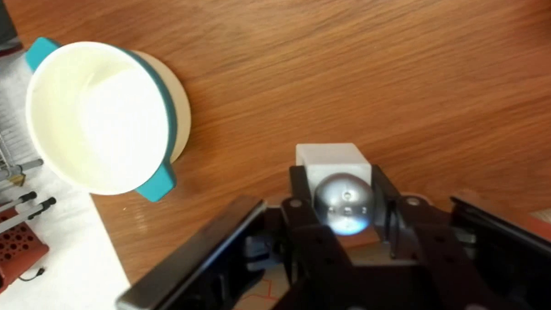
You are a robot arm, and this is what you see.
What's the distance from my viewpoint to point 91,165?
0.320 m
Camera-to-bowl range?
0.295 m
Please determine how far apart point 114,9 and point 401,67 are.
0.265 m
